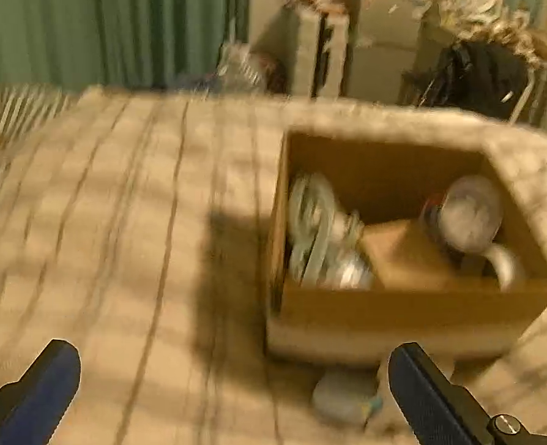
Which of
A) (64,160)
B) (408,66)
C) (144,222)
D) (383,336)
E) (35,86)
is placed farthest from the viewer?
(408,66)

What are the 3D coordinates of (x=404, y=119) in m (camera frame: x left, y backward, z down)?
(-0.219, -0.580, -0.169)

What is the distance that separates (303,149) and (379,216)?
115 millimetres

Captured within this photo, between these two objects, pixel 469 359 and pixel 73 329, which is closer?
pixel 73 329

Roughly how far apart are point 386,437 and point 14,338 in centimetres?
27.2

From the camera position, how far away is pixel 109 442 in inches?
6.28

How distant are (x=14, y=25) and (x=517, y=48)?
1.96 metres

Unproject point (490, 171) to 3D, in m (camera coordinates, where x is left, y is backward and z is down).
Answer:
(-0.222, -0.335, -0.053)

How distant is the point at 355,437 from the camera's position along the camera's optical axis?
0.768 feet

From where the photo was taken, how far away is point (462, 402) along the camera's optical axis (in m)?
0.07

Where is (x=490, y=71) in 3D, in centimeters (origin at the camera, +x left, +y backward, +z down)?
(-89.2, -125.5, -60.8)

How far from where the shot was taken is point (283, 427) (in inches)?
8.82

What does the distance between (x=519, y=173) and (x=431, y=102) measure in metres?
1.14

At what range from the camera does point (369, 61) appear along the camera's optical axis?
1.94m

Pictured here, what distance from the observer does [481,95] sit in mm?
1306

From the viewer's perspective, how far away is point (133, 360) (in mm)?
211

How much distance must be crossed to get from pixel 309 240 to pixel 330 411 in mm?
154

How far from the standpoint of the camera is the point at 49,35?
125.3cm

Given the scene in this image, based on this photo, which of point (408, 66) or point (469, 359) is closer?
point (469, 359)

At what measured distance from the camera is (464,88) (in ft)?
4.41

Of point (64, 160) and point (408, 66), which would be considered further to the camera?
point (408, 66)

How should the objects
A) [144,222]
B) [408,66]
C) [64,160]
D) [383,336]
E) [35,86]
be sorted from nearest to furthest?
1. [383,336]
2. [144,222]
3. [64,160]
4. [35,86]
5. [408,66]

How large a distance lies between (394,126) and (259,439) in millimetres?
490
